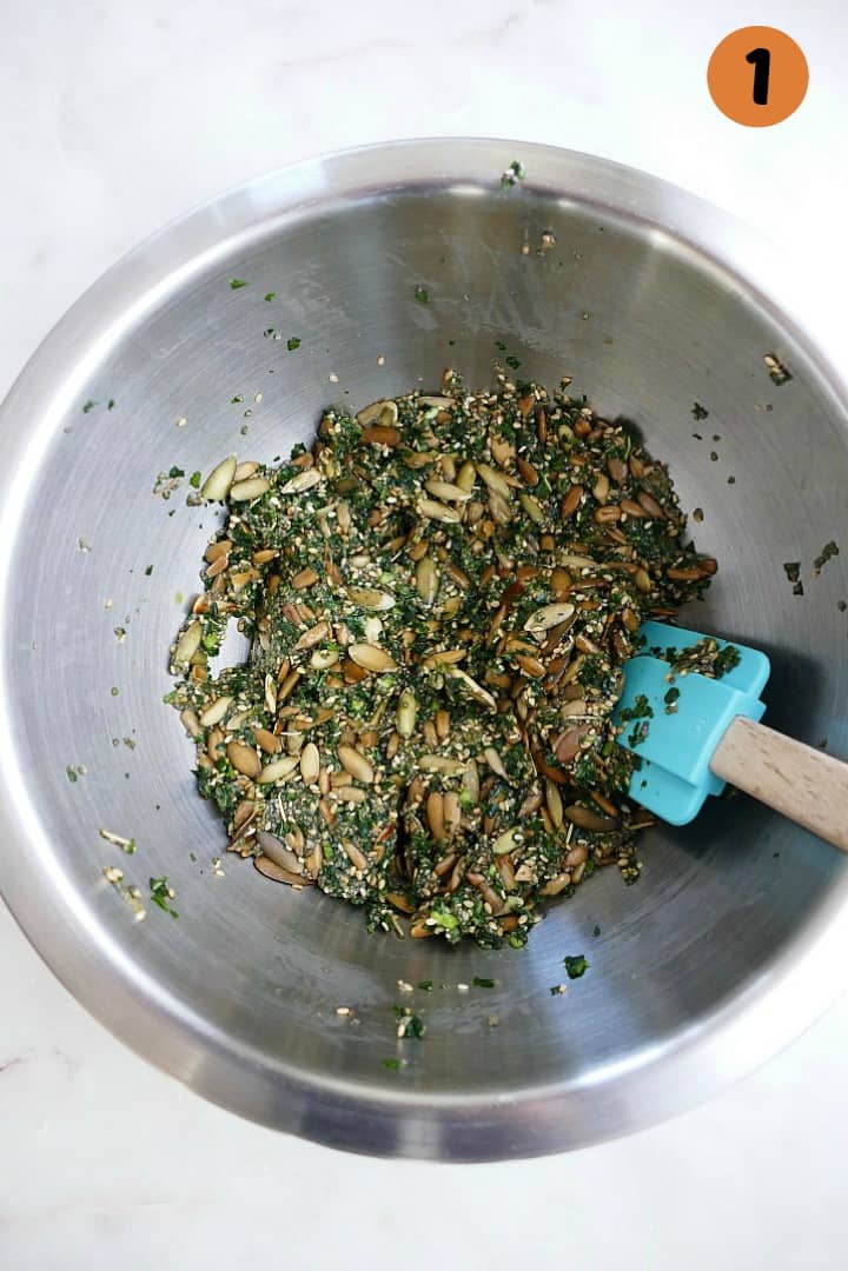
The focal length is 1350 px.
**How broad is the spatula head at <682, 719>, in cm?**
5.2cm

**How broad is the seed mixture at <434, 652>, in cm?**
16.3cm

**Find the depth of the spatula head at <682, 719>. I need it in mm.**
378mm

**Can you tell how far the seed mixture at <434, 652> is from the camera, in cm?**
41.1cm

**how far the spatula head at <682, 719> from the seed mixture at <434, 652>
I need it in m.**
0.079m

